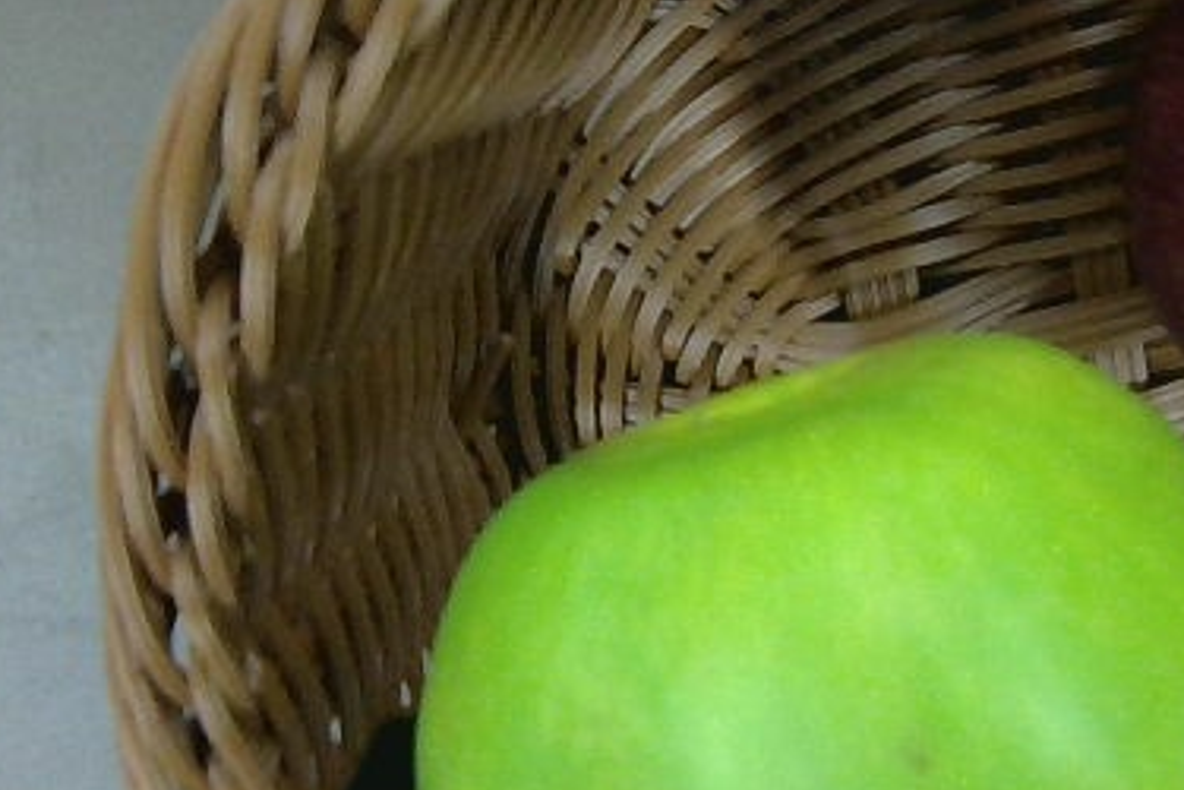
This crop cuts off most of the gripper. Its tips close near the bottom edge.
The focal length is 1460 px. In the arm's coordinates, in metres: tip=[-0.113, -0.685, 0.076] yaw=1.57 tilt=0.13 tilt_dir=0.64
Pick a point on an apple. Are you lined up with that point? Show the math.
Apple: at (895, 662)
Going straight down, the gripper lands at: (818, 523)
Error right in the picture ≈ -0.003 m
Error up in the picture ≈ 0.027 m, after correcting for the viewing angle (in raw pixels, the point is below the landing spot)
Picture right, in the arm's axes = (cos(yaw), sin(yaw)) = (cos(1.57), sin(1.57)) = (0.001, 1.000)
Picture up, in the arm's axes = (-sin(yaw), cos(yaw)) = (-1.000, 0.001)
Move = error right × picture right + error up × picture up = -0.003 × (0.001, 1.000) + 0.027 × (-1.000, 0.001) = (-0.027, -0.003) m
Goal = tip + move = (-0.113, -0.685) + (-0.027, -0.003) = (-0.140, -0.688) m
Distance to move = √((-0.027)² + (-0.003)²) = 0.027 m
Lined up (within 0.02 m)? 0.027 ≥ 0.02, so no
